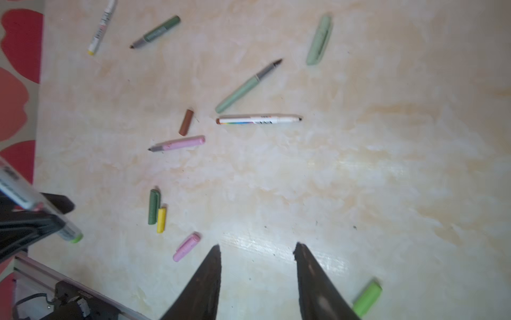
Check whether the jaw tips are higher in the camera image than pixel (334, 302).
yes
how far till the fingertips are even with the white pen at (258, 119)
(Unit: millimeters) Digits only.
188
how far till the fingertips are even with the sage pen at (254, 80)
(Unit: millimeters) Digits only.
215
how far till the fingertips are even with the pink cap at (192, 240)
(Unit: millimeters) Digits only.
137
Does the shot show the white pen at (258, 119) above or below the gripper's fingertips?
above
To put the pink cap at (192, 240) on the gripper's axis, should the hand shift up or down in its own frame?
down
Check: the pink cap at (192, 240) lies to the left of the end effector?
yes
